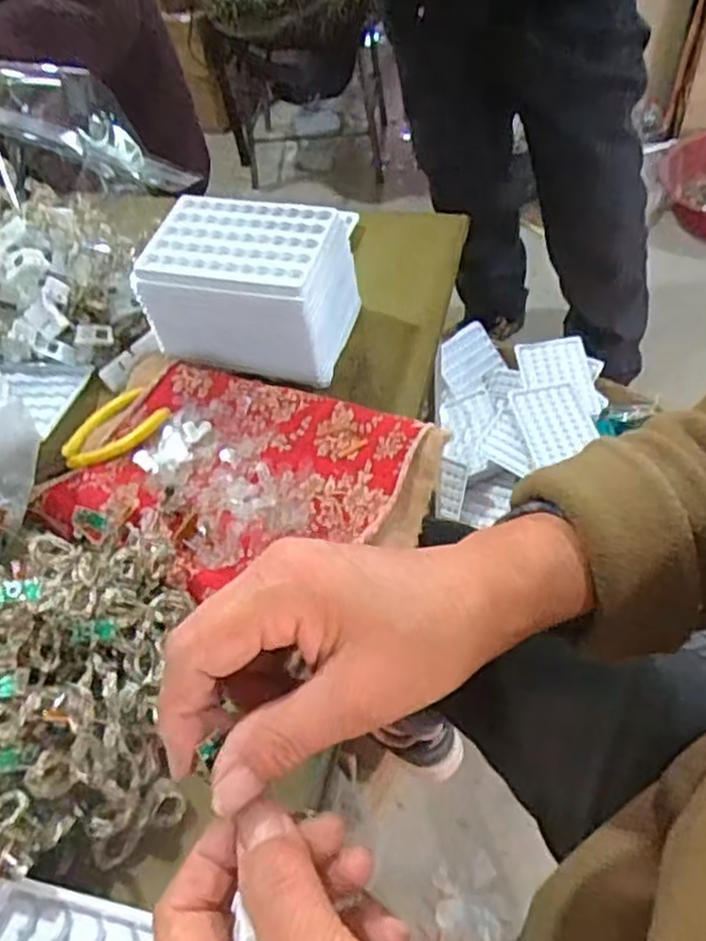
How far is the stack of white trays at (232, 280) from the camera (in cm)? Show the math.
Edges: (132, 289), (358, 289)
True span ≈ 16.3 cm
Apparent span = 358 - 132 = 226 px
Focal length ≈ 730 px
Distance = focal length · true span / apparent span = 730 · 16.3 / 226 = 52.7 cm
